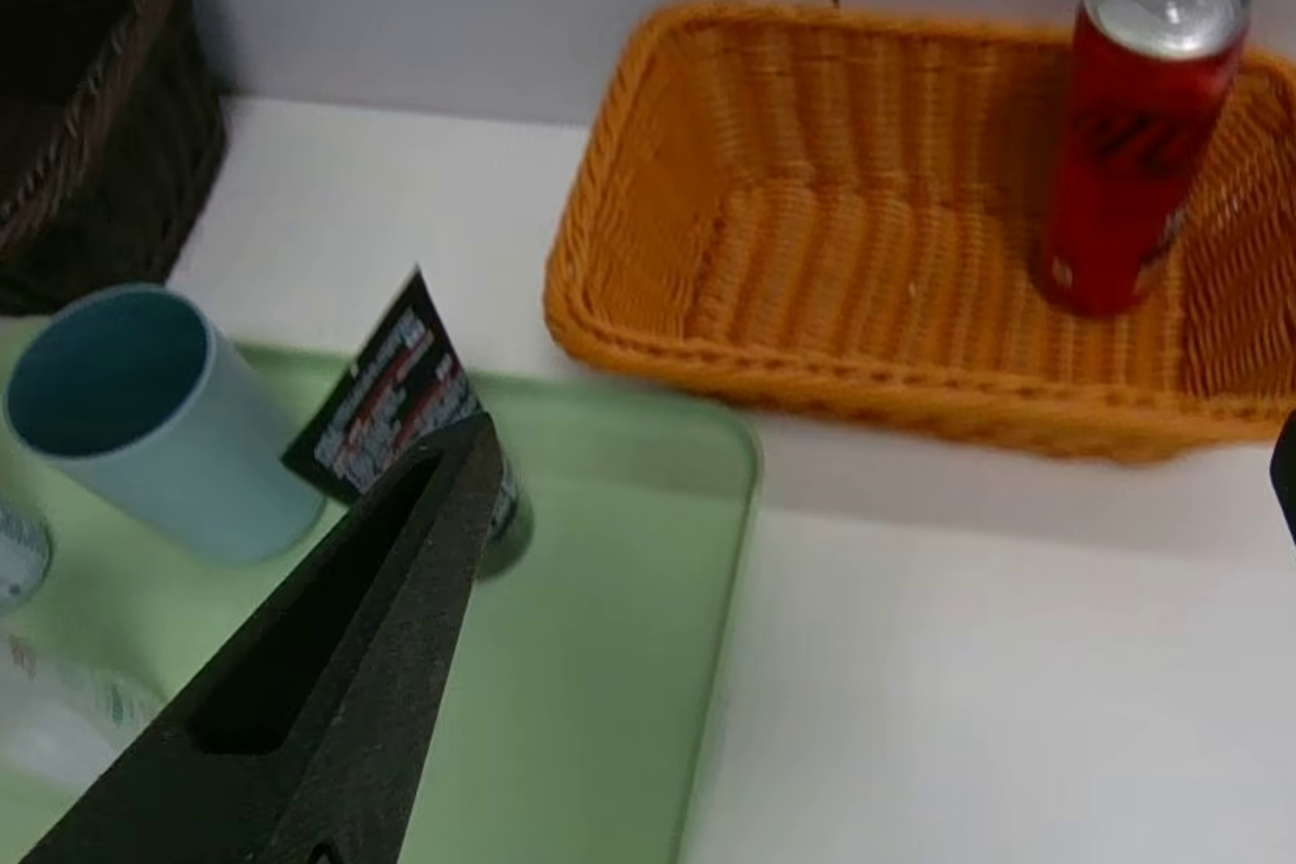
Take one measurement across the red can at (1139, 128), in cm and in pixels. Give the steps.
Physical size ≈ 5.1 cm
Edge pixels: (1067, 110), (1206, 146)
Size in the image = √((1206 - 1067)² + (146 - 110)²) = 144 px
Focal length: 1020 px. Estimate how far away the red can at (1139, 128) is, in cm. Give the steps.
Distance = focal length · physical size / size in the image = 1020 · 5.1 / 144 = 36.1 cm
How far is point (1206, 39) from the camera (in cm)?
33.1
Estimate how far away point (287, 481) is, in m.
0.402
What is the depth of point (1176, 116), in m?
0.348
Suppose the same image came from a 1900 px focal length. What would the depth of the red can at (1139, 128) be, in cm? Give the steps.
Distance = focal length · physical size / size in the image = 1900 · 5.1 / 144 = 67.3 cm
